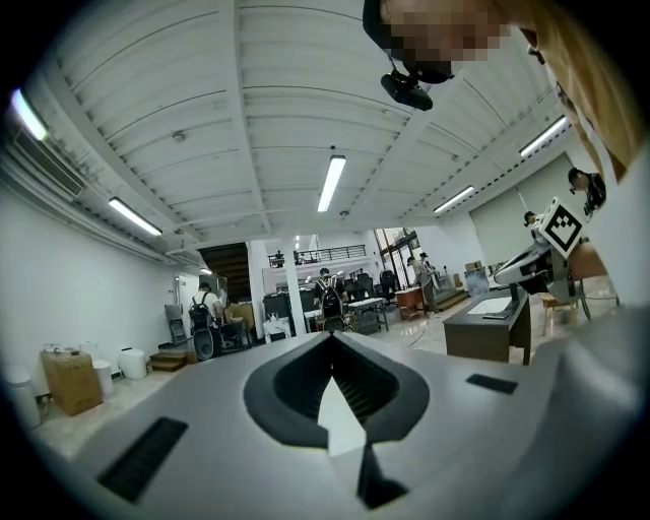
<question>Measure the straight-line distance from the spot at column 371, row 303 to the spot at column 467, row 230. [metres]</question>
<answer>4.05</answer>
<question>The spot at column 421, row 138 and the spot at column 247, row 252: how much farther off is the second one? [metres]</question>
<answer>2.06</answer>
<question>Order the spot at column 371, row 303 and the spot at column 431, row 214 by distance to the camera: which is closest?</question>
<answer>spot at column 371, row 303</answer>
<question>How far back from the lens is the spot at column 467, row 230? [metres]</question>
<answer>3.84</answer>
<question>For this image, determine the depth of the spot at column 331, row 201. [metres]</question>
<answer>2.94</answer>
<question>How far does the spot at column 229, row 197 lie from the point of view of this shot? [metres]</question>
<answer>2.13</answer>
<question>Distance between the spot at column 229, row 197 and the spot at column 247, row 252 please
[metres]</question>
<answer>1.82</answer>
